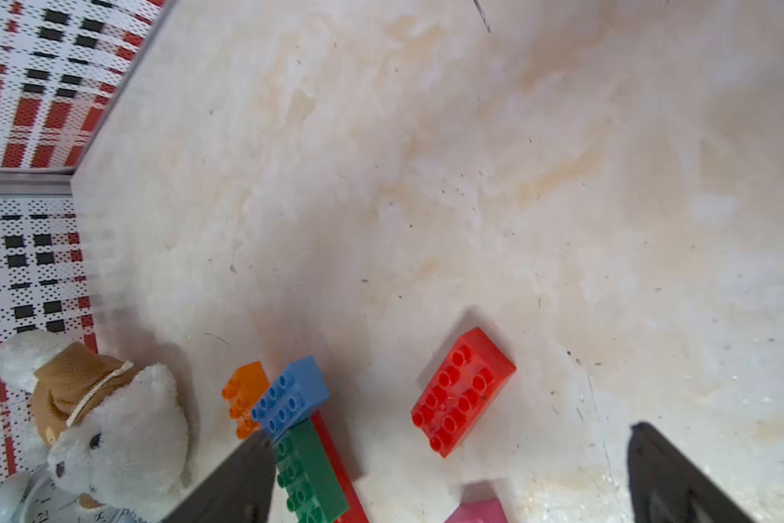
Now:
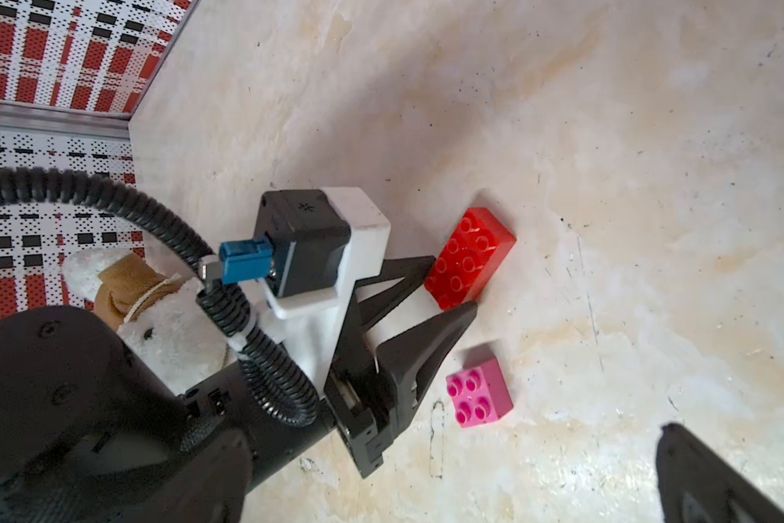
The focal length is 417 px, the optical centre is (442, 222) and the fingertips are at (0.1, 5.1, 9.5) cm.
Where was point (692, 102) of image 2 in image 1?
[718, 239]
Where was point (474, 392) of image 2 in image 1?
out of view
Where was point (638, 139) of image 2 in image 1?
[655, 273]
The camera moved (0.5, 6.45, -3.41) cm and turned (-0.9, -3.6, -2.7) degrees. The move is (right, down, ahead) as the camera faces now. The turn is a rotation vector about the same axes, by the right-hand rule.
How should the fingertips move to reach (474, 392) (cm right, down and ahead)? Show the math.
Same point in image 1: out of view, so can't triangulate
Depth ≈ 26.4 cm
Right of the camera ≈ 2.0 cm
Down from the camera ≈ 10.1 cm
From the fingertips = (right, down, depth) - fingertips = (2.0, 10.1, 26.4) - (0.1, 5.1, 9.5) = (1.9, 5.0, 16.9) cm
Between the fingers? no
